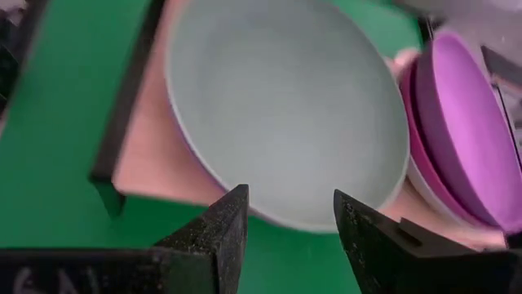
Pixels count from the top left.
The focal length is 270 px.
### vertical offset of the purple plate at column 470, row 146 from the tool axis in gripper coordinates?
down by 4.3 centimeters

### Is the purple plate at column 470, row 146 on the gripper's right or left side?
right

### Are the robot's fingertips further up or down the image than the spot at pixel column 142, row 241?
up

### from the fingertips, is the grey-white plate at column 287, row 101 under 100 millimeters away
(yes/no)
no

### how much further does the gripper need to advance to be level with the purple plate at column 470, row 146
approximately 17.6 centimeters

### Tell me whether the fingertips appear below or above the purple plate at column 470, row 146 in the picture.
below

